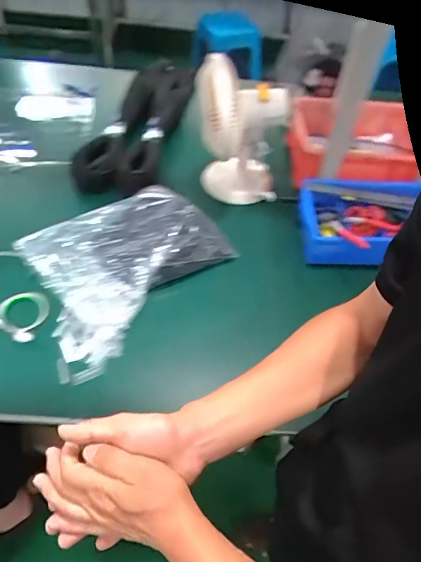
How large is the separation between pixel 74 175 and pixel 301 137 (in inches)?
23.03

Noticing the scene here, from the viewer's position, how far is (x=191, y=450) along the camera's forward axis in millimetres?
410

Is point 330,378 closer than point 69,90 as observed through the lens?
Yes

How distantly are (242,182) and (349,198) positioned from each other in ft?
0.864

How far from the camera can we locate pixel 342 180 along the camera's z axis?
3.169ft

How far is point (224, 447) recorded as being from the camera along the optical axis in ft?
1.395

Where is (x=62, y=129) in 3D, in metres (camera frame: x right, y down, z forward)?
(-0.413, -0.422, 1.174)

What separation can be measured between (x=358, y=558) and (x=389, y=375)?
16.4cm

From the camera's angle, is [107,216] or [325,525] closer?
[325,525]

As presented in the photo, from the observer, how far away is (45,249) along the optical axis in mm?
851

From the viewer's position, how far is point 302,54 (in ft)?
3.518

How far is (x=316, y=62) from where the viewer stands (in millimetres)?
1108

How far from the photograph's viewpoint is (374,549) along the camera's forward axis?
1.124 ft

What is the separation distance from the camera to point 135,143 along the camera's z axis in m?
1.082

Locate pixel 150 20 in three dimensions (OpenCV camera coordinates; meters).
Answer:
(-0.347, -1.503, 2.430)

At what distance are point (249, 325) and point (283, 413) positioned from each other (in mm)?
499

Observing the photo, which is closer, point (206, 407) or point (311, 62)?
point (206, 407)

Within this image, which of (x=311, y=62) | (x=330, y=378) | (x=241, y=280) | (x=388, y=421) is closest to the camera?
(x=388, y=421)

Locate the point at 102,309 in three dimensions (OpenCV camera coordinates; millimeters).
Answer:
(-204, 54, 794)

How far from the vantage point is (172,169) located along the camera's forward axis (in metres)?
1.123

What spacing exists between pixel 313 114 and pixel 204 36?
53.61 inches

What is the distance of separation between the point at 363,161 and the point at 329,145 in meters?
0.094

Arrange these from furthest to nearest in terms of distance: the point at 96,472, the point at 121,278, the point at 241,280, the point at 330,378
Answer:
1. the point at 241,280
2. the point at 121,278
3. the point at 330,378
4. the point at 96,472
